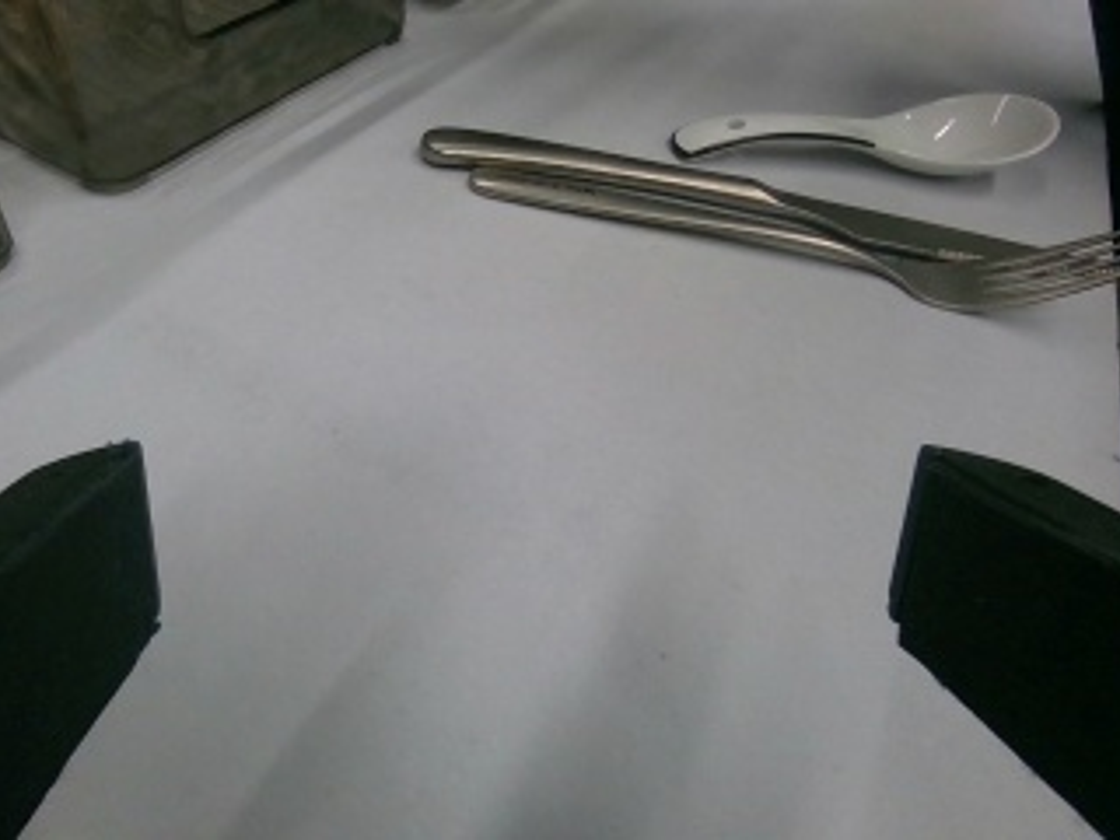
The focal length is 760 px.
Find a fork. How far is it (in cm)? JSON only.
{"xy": [1051, 271], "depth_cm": 22.7}
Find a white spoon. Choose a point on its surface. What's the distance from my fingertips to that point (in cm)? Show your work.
Where the fingertips would meet: at (520, 470), depth ≈ 11.4 cm
White spoon: at (957, 134), depth ≈ 26.7 cm
Forward = object depth − fingertip depth = 26.7 − 11.4 = 15.3 cm
Right of the fingertips ≈ 16.8 cm
Down from the fingertips ≈ -10.9 cm
Straight-line distance = √(forward² + right² + down²) = √(15.3² + 16.8² + (-10.9)²) = 25.2 cm
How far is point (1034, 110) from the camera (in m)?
0.27
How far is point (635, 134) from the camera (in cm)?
27.1
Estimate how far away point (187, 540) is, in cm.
14.7
